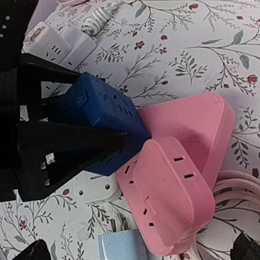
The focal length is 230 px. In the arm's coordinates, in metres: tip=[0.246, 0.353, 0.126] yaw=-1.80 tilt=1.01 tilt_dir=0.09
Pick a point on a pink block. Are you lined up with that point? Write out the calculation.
Pink block: pixel (175, 193)
Spot straight below the gripper: (192, 249)
Gap right in the picture ≈ 0.007 m, ignoring height (the point only appears left of the landing spot because of the viewpoint)
Gap up in the picture ≈ 0.032 m
Picture right, in the arm's axes = (cos(yaw), sin(yaw)) = (cos(-1.80), sin(-1.80)) = (-0.227, -0.974)
Picture up, in the arm's axes = (-sin(yaw), cos(yaw)) = (0.974, -0.227)
Move = gap right * picture right + gap up * picture up = 0.007 * (-0.227, -0.974) + 0.032 * (0.974, -0.227) = (0.030, -0.014) m
Goal = tip + move = (0.246, 0.353) + (0.030, -0.014) = (0.276, 0.339) m
Distance to move = sqrt(0.030^2 + (-0.014)^2) = 0.033 m
Lined up (within 0.02 m)? 0.033 >= 0.02, so no
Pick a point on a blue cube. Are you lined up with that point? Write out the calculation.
Blue cube: pixel (99, 118)
Spot straight below the gripper: (192, 249)
Gap right in the picture ≈ -0.036 m
Gap up in the picture ≈ 0.087 m
Picture right, in the arm's axes = (cos(yaw), sin(yaw)) = (cos(-1.80), sin(-1.80)) = (-0.227, -0.974)
Picture up, in the arm's axes = (-sin(yaw), cos(yaw)) = (0.974, -0.227)
Move = gap right * picture right + gap up * picture up = -0.036 * (-0.227, -0.974) + 0.087 * (0.974, -0.227) = (0.093, 0.015) m
Goal = tip + move = (0.246, 0.353) + (0.093, 0.015) = (0.339, 0.368) m
Distance to move = sqrt(0.093^2 + 0.015^2) = 0.094 m
Lined up (within 0.02 m)? 0.094 >= 0.02, so no
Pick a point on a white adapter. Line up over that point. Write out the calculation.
White adapter: pixel (89, 189)
Spot straight below the gripper: (192, 249)
Gap right in the picture ≈ -0.119 m
Gap up in the picture ≈ 0.070 m
Picture right, in the arm's axes = (cos(yaw), sin(yaw)) = (cos(-1.80), sin(-1.80)) = (-0.227, -0.974)
Picture up, in the arm's axes = (-sin(yaw), cos(yaw)) = (0.974, -0.227)
Move = gap right * picture right + gap up * picture up = -0.119 * (-0.227, -0.974) + 0.070 * (0.974, -0.227) = (0.095, 0.100) m
Goal = tip + move = (0.246, 0.353) + (0.095, 0.100) = (0.341, 0.453) m
Distance to move = sqrt(0.095^2 + 0.100^2) = 0.138 m
Already lined up (within 0.02 m)? 0.138 >= 0.02, so no
